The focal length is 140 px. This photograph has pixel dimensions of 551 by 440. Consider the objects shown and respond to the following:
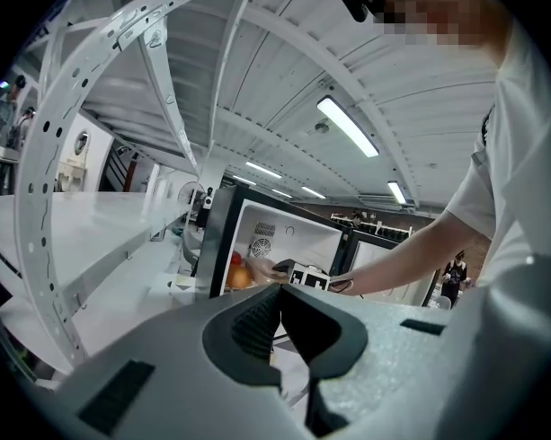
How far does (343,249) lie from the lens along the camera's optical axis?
45.0 centimetres

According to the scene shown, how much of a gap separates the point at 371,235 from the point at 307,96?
2.028 metres

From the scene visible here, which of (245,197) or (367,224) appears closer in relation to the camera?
(245,197)

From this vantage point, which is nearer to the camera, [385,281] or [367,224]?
[385,281]

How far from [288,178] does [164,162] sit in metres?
3.743

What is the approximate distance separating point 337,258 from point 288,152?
3.044m

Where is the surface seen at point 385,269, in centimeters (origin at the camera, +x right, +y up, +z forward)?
(23.1, -10.6, 23.1)

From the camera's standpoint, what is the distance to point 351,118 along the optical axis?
1231 mm

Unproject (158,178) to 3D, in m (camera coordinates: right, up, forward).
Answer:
(-1.569, 0.559, 1.451)

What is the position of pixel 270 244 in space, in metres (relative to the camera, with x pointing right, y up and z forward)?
(-0.022, -0.103, 0.555)

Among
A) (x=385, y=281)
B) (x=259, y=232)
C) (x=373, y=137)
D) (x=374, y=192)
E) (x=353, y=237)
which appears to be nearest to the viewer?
(x=385, y=281)

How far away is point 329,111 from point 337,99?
38.9cm

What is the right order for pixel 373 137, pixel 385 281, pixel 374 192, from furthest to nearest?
pixel 374 192
pixel 373 137
pixel 385 281

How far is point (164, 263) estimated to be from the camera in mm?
844

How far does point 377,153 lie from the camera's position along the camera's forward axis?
1566 mm

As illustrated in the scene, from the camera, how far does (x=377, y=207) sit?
3.962 meters

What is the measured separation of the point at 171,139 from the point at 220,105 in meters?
2.415

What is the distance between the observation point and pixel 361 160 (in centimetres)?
246.9

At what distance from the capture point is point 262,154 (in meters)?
3.790

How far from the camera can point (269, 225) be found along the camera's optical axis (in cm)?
54.6

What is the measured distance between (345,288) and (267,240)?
0.347m

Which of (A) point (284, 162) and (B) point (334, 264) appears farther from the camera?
(A) point (284, 162)

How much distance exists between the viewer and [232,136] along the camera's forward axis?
3.155 m
